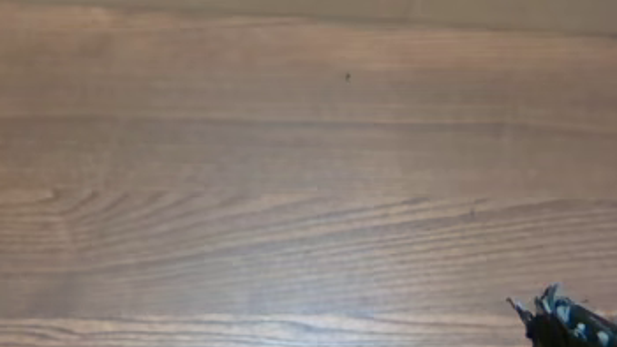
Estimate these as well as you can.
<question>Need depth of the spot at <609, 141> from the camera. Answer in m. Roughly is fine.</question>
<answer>0.70m</answer>
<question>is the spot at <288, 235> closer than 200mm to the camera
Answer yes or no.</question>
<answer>No</answer>
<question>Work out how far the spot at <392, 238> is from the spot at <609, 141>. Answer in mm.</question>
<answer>313mm</answer>
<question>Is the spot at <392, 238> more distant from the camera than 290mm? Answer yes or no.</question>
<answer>Yes</answer>
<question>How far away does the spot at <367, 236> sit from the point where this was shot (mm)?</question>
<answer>574mm</answer>
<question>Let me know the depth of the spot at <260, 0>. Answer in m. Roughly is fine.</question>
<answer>0.69m</answer>
